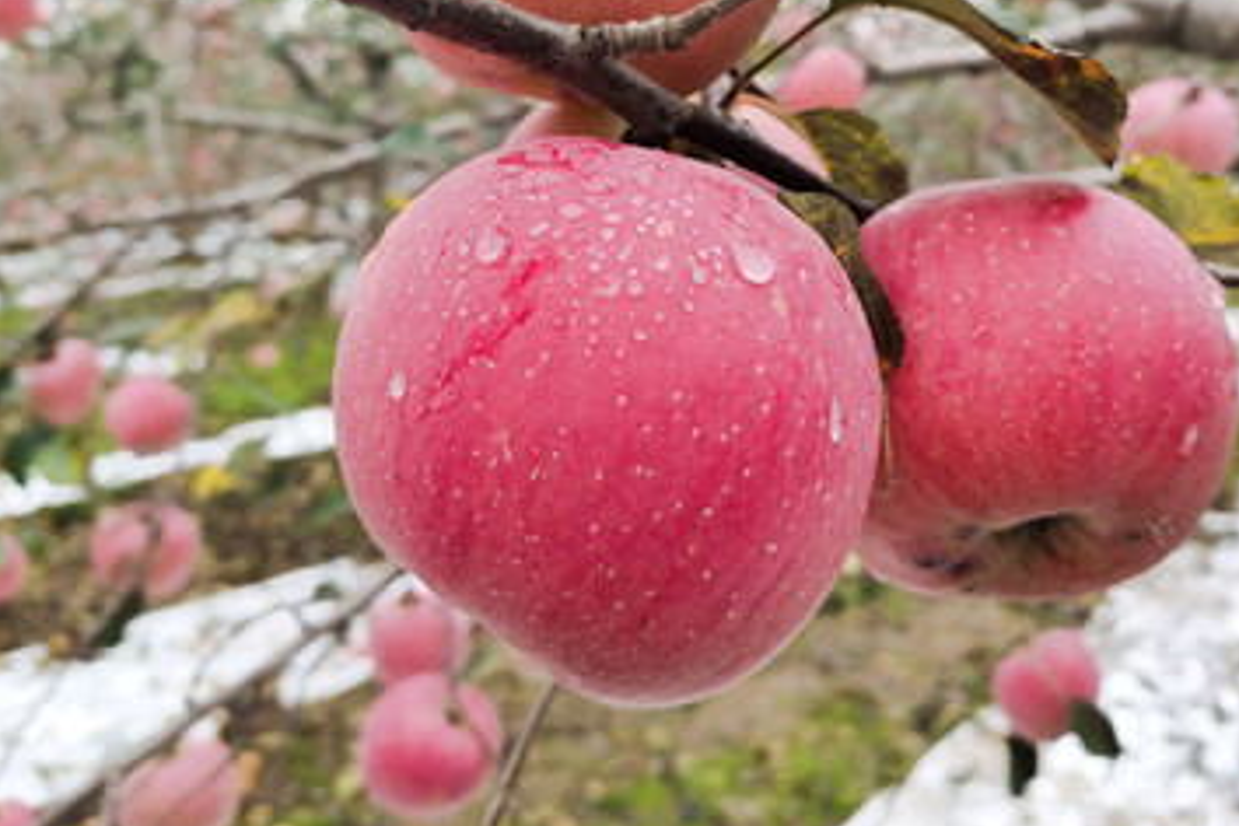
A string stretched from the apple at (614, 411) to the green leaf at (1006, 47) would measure 9.1 centimeters.
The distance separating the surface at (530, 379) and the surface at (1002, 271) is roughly 9.6 centimeters.
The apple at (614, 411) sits 20.4 centimeters from the camera.
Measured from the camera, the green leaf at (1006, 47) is 23.7 centimeters away.
